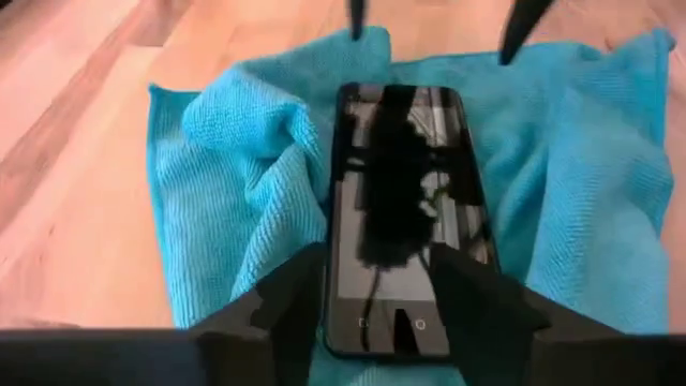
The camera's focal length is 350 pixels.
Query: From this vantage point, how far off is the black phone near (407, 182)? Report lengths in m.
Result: It's roughly 0.168 m from the lens.
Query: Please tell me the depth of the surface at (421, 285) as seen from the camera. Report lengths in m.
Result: Depth: 0.142 m.
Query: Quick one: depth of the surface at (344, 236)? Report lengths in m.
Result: Close to 0.152 m.
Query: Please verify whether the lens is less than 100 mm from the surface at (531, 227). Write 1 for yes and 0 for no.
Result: 0
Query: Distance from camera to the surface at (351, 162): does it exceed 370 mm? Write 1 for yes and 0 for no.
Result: 0
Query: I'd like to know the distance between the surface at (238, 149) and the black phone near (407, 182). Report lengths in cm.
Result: About 8.7 cm apart.
